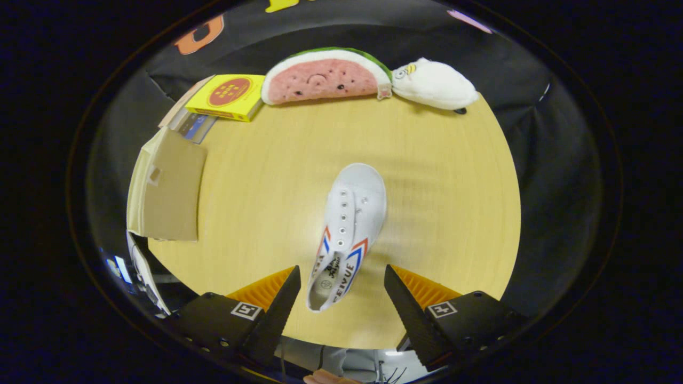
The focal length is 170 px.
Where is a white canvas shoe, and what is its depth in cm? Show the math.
Location: (349, 229)
Endpoints: (322, 234), (371, 245)
Size in pixels = √((371 − 322)² + (245 − 234)²) = 50 px
Actual size ≈ 6.3 cm
Distance = focal length × actual size ÷ size in pixels = 170 × 6.3 ÷ 50 = 21.4 cm
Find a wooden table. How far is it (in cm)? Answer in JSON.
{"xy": [437, 176], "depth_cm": 26.0}
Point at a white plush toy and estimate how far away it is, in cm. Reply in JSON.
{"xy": [435, 85], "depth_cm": 22.3}
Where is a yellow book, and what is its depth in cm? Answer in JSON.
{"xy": [228, 96], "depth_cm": 30.0}
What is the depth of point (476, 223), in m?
0.227
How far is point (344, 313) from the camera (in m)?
0.211
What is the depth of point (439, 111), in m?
0.309
